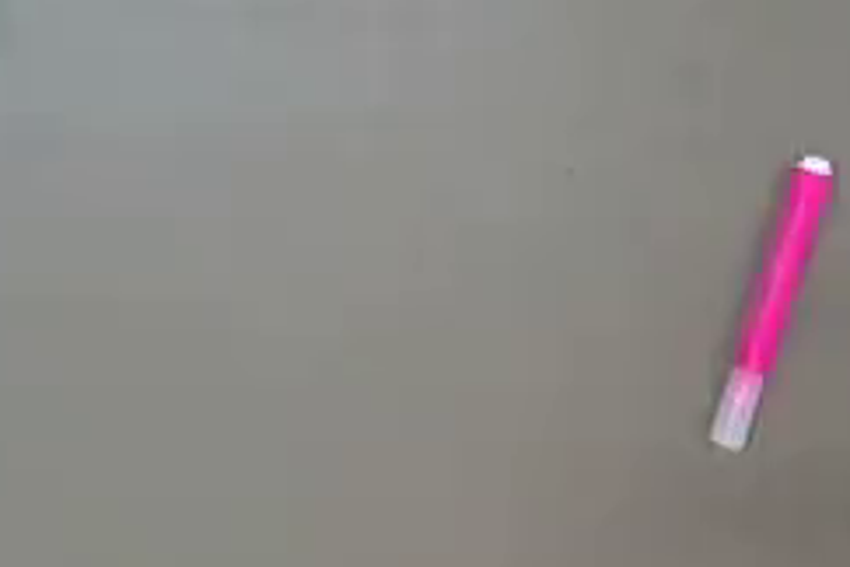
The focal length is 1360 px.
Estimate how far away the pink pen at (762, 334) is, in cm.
59.5
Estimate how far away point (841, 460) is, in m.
0.61
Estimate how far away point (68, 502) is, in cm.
62.9
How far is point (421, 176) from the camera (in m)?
0.60
